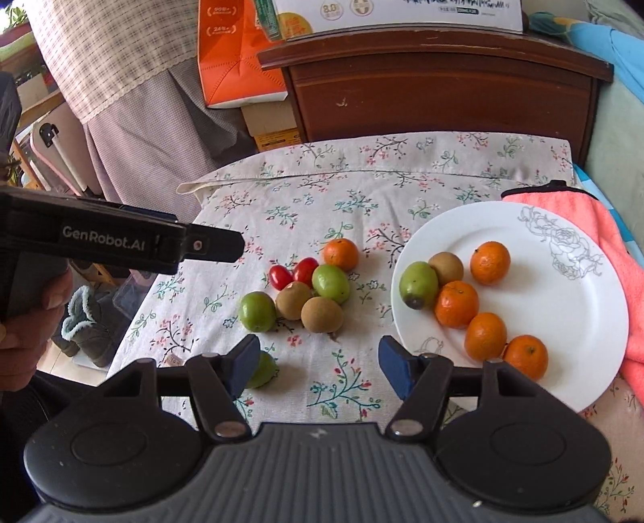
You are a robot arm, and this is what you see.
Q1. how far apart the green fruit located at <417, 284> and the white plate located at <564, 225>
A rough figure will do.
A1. 171 millimeters

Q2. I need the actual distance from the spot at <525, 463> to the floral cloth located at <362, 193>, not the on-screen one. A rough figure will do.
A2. 323 millimeters

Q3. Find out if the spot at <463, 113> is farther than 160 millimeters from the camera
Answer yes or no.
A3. yes

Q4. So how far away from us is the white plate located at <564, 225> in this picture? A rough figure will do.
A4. 207 millimeters

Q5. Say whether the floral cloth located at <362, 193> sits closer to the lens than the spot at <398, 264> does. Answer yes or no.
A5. no

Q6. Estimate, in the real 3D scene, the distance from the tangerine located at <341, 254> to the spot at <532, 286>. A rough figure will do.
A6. 162 millimeters

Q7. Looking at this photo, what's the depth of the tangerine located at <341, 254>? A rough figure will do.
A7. 245 millimeters

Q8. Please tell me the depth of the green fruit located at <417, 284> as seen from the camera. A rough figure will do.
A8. 191 millimeters

